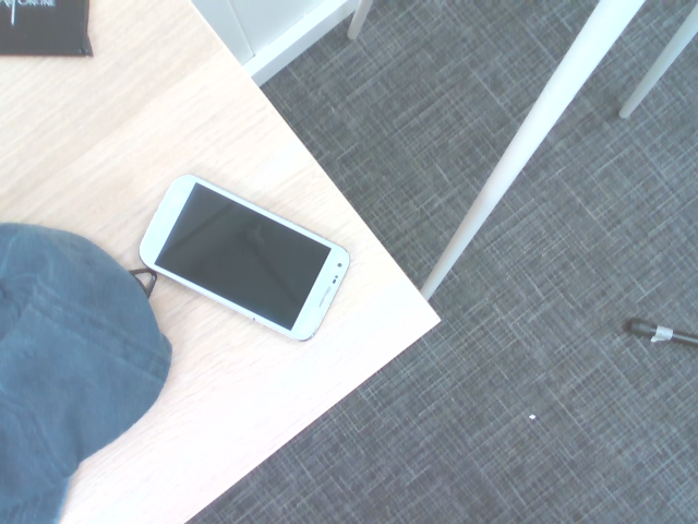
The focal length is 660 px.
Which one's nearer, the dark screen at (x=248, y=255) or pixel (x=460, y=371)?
The dark screen at (x=248, y=255) is in front.

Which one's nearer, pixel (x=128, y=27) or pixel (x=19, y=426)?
Pixel (x=19, y=426) is in front.

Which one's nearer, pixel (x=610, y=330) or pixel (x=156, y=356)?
Pixel (x=156, y=356) is in front.

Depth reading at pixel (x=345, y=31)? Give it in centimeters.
Depth: 121.6 centimetres.

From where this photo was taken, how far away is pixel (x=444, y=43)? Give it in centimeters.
Depth: 121.2 centimetres.

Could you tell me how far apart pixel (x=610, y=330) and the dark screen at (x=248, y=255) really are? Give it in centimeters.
Just about 92.0 centimetres.

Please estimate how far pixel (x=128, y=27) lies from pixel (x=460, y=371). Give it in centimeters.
About 88.0 centimetres, straight-line.

